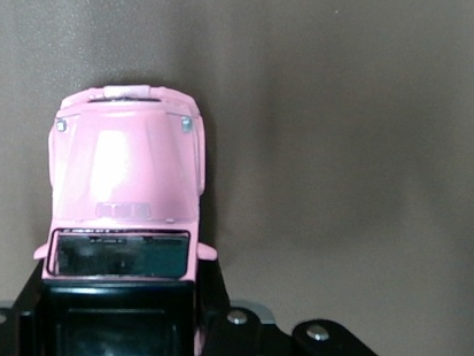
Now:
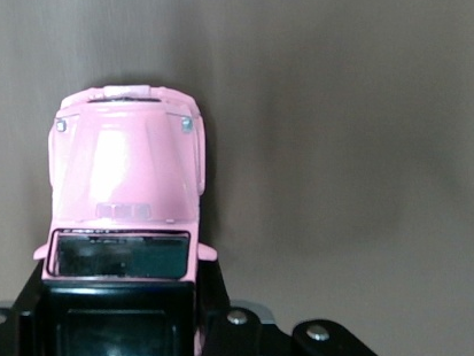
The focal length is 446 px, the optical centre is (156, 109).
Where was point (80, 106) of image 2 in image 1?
moved
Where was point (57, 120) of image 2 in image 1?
moved
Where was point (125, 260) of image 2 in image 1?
moved
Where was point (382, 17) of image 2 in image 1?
[356, 292]
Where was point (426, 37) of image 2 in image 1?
[395, 311]
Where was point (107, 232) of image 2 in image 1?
moved
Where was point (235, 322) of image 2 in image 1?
on the gripper
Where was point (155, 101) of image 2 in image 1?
moved
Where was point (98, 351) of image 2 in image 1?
moved
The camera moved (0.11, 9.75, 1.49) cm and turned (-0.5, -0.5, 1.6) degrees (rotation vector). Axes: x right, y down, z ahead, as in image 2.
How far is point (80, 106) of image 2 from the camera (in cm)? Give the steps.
Match in image 1: it moved, so can't triangulate
Depth by eye ~ 13.9 cm
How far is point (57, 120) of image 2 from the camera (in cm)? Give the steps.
Match in image 1: it moved, so can't triangulate
Depth by eye ~ 14.4 cm
